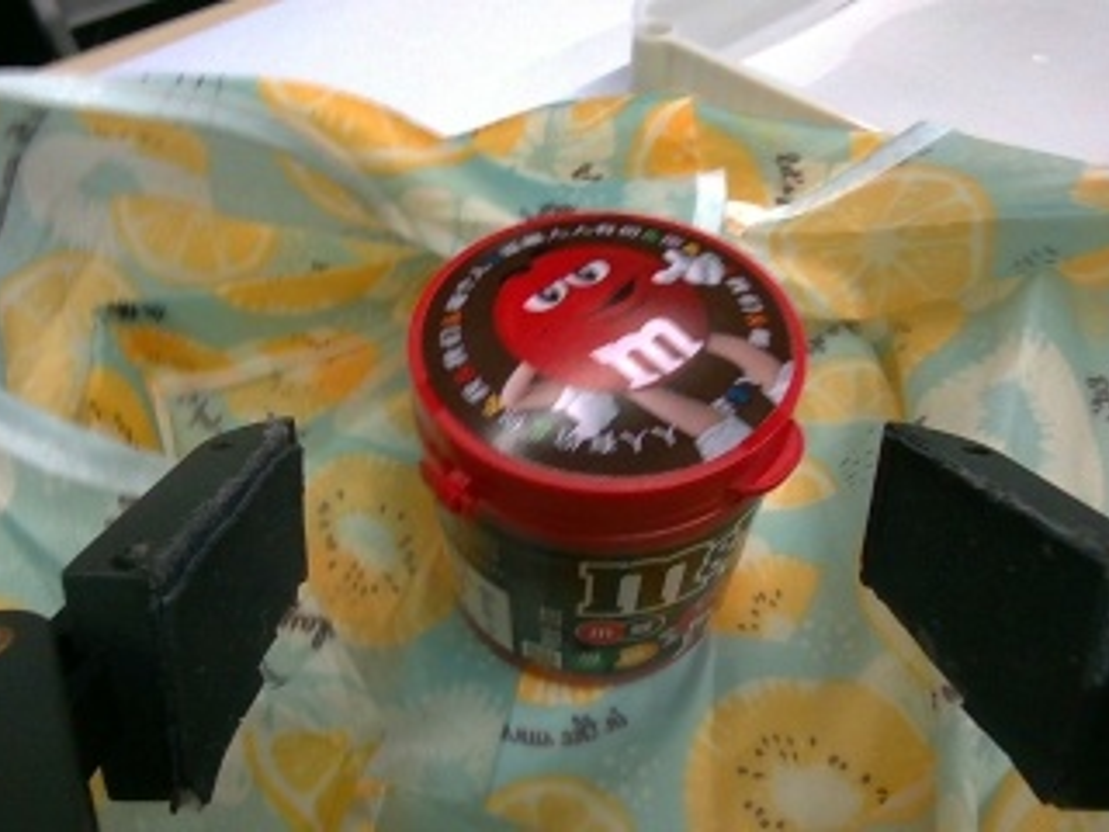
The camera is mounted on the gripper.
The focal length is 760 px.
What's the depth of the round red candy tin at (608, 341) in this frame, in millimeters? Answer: Around 118 millimeters
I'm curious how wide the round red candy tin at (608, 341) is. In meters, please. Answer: Around 0.057 meters
